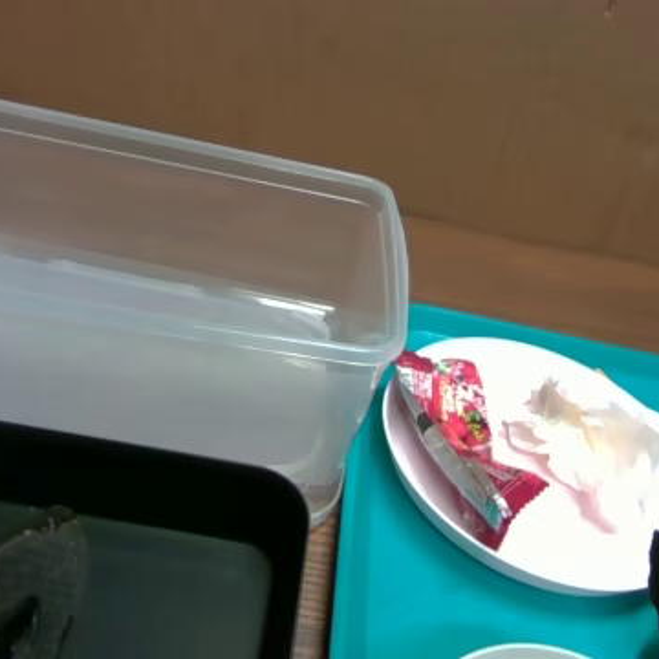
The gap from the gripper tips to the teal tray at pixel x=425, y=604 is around 0.190m.
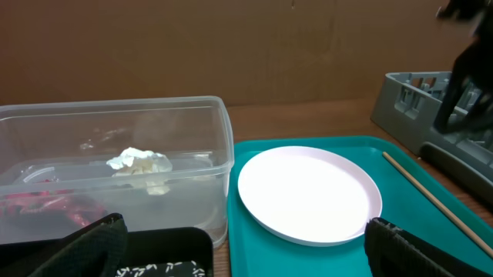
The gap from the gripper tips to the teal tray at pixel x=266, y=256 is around 0.195m.
